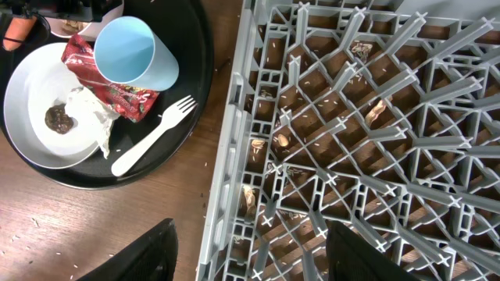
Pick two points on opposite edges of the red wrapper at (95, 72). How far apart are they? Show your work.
Actual span ~ 13.1 cm
Edge pixels: (65, 50), (148, 110)
Apparent span = sqrt((148 - 65)**2 + (110 - 50)**2) = 102 px
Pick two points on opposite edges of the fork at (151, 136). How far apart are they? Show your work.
Actual span ~ 16.0 cm
Edge pixels: (114, 174), (191, 97)
Apparent span = sqrt((191 - 114)**2 + (174 - 97)**2) = 109 px
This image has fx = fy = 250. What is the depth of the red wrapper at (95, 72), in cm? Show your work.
Depth = focal length * actual span / apparent span = 250 * 13.1 / 102 = 32.1 cm
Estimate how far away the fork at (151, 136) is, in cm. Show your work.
Depth = focal length * actual span / apparent span = 250 * 16.0 / 109 = 36.7 cm
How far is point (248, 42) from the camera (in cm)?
26.2
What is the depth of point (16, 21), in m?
0.385
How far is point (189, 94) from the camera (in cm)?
35.8
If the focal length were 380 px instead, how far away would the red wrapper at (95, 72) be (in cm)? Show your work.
Depth = focal length * actual span / apparent span = 380 * 13.1 / 102 = 48.8 cm
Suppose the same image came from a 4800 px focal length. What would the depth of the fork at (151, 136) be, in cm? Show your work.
Depth = focal length * actual span / apparent span = 4800 * 16.0 / 109 = 704.6 cm
